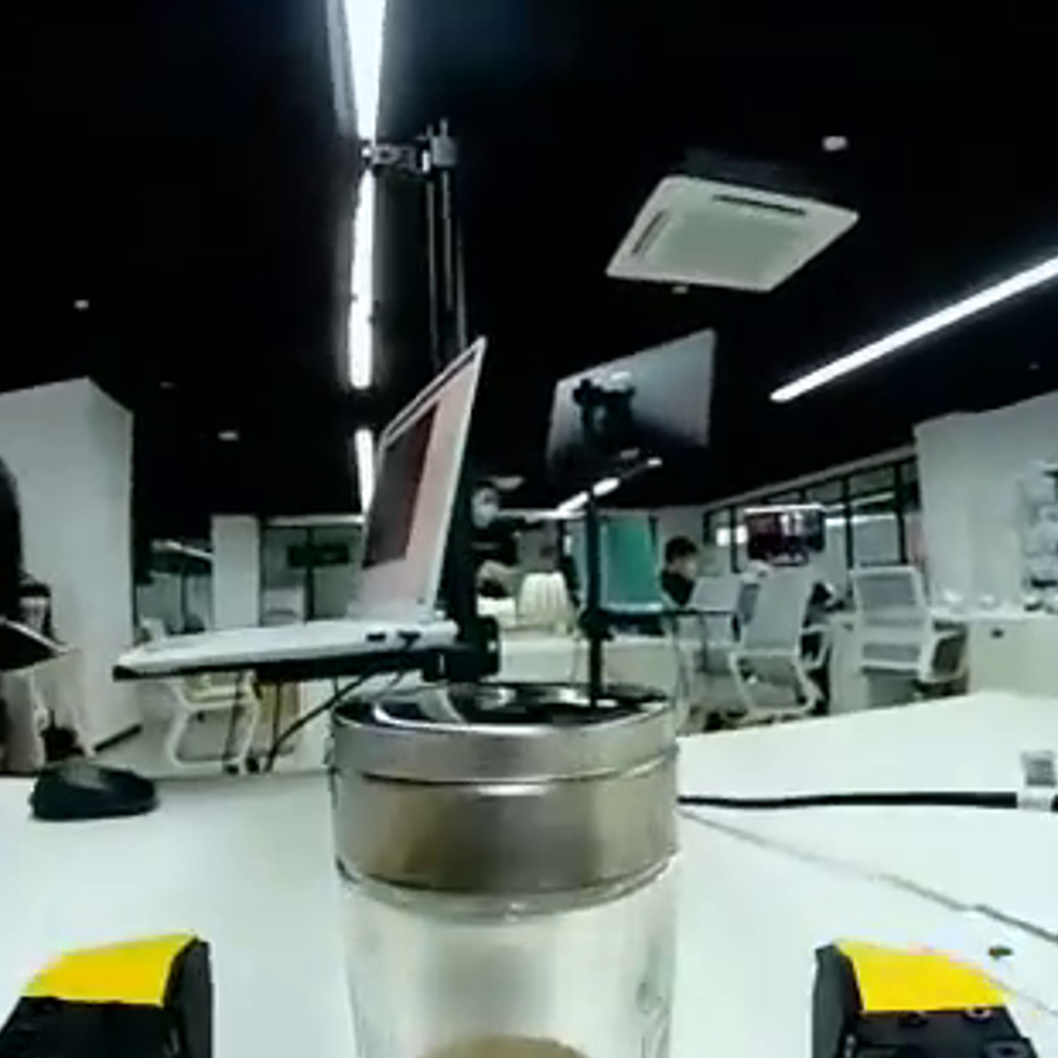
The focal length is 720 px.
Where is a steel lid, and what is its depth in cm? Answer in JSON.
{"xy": [438, 732], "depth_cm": 8.9}
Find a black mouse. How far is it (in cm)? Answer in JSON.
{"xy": [83, 790], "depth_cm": 44.0}
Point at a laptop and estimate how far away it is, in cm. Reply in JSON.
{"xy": [424, 527], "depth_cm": 61.4}
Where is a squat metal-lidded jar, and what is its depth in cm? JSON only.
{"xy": [506, 813], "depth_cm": 8.6}
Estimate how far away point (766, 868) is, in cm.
33.5
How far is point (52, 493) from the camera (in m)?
4.052
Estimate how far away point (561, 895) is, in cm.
8.7
